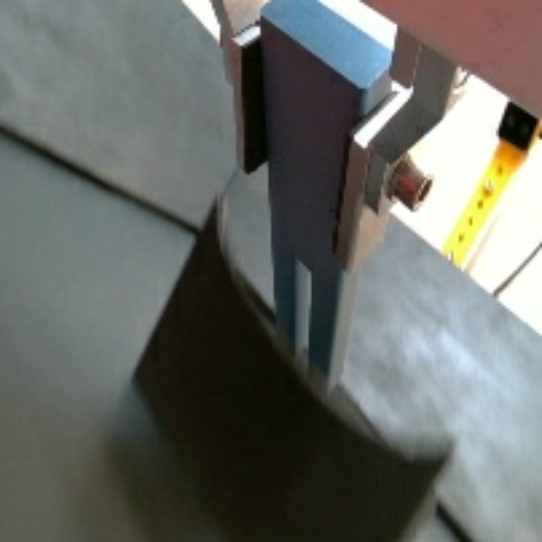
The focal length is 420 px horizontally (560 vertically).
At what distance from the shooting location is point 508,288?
53.0 centimetres

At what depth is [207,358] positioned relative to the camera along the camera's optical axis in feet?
0.58

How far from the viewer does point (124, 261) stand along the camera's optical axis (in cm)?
29.4

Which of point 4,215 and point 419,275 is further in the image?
point 419,275

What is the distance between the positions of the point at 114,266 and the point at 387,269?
29.7 cm

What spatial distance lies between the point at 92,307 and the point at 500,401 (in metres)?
0.35

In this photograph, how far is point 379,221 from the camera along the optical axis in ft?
0.43

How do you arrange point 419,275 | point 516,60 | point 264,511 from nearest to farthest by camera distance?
point 516,60 < point 264,511 < point 419,275

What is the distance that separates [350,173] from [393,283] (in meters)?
0.35

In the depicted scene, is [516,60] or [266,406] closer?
[516,60]

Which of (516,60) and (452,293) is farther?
(452,293)

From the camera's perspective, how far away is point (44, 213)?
0.871ft

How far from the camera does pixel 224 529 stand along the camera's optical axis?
160 mm

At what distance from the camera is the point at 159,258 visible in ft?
1.14

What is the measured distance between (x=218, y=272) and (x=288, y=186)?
44 millimetres

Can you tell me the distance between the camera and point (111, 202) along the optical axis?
0.37 meters

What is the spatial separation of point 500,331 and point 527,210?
0.19m

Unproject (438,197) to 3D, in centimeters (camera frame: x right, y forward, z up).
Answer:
(23.6, 58.7, 7.8)

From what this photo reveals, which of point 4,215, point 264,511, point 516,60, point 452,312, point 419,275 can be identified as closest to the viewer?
point 516,60

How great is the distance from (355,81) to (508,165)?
0.49 metres

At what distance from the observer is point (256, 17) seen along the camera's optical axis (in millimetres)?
133

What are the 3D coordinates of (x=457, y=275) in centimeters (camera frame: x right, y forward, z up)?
(20.7, 46.2, -0.3)

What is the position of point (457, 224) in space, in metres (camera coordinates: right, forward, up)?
(0.241, 0.538, 0.045)
